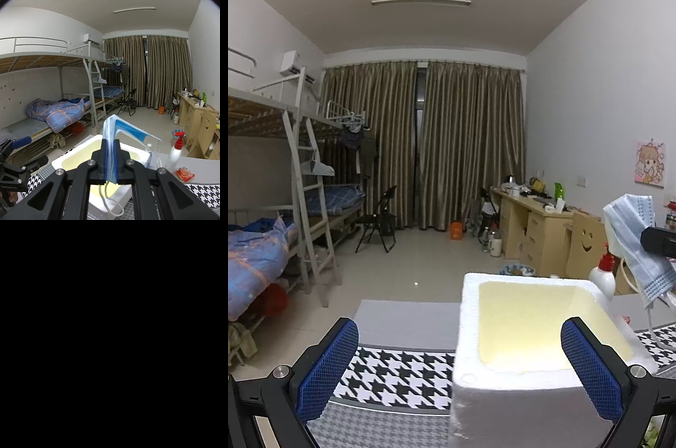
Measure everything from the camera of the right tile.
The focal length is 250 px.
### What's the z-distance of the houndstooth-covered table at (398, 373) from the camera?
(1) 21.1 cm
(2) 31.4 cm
2

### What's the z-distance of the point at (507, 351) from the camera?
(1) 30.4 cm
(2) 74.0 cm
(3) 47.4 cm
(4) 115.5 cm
1

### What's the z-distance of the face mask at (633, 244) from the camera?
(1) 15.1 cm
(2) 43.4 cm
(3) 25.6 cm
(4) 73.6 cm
1

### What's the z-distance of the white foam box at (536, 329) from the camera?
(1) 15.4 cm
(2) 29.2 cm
2

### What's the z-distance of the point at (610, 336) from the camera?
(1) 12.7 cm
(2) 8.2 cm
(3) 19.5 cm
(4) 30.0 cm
3

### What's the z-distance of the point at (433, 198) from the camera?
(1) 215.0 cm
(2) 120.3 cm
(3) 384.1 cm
3

